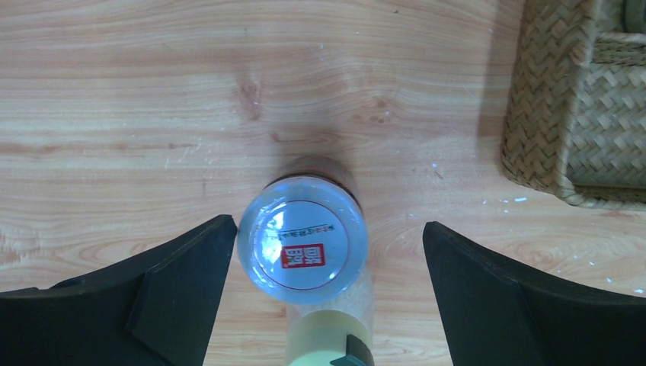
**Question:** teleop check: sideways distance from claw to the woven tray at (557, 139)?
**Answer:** 12.4 centimeters to the right.

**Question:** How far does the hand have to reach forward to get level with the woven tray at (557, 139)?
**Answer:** 5.4 centimeters.

